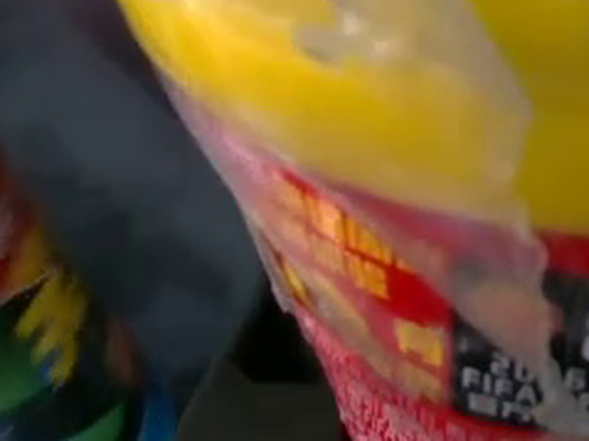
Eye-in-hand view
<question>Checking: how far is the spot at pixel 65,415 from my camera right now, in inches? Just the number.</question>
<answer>8.0</answer>
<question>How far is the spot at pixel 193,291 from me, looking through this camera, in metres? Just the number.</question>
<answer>0.338</answer>
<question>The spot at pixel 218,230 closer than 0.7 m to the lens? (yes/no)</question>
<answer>yes</answer>
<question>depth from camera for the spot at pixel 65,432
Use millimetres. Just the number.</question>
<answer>205</answer>
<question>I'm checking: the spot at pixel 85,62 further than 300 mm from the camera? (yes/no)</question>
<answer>yes</answer>
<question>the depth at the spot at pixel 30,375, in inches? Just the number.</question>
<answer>7.4</answer>
